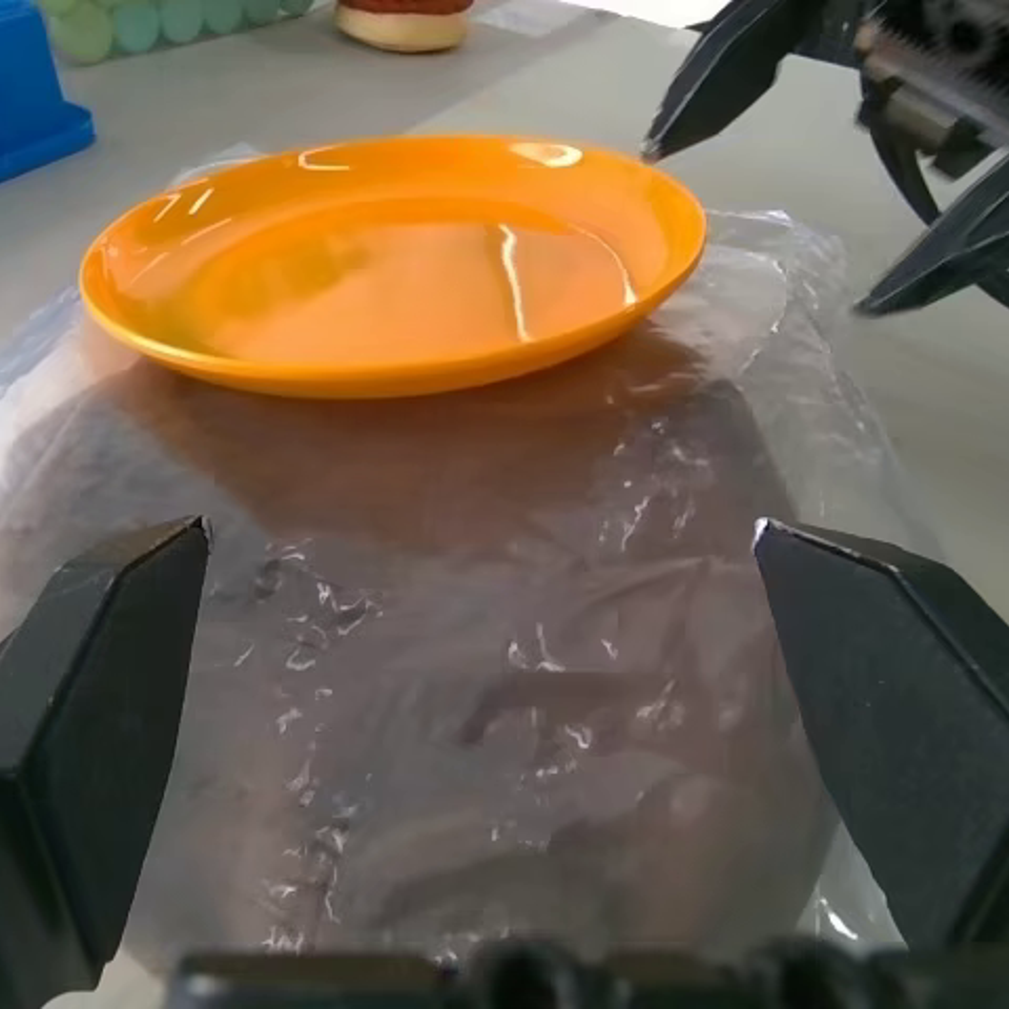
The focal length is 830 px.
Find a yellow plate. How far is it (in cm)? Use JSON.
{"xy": [408, 263], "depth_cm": 26.7}
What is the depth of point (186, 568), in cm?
9.4
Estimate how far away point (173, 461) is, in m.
0.176
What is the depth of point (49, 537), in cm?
16.0
